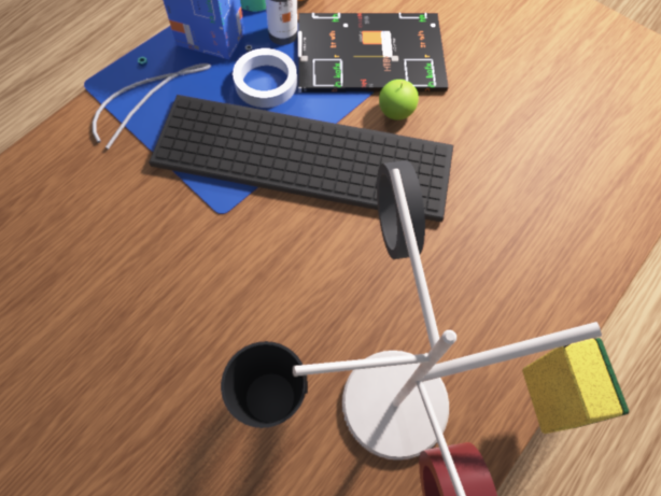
From where this photo was taken, how far away is the keyboard at pixel (295, 154)? Give it in centimetres. Round it.
~80 centimeters.
Estimate how far from the lens the book at pixel (369, 52) is. Give it in centimetres. Round it.
~90 centimeters.
How far is it from pixel (536, 51) over to the keyboard at pixel (295, 154)? Give it in centimetres. Round it.
~46 centimeters.
How much distance separates the camera from pixel (421, 40)? Give it in centimetres. Round it.
~91 centimeters.
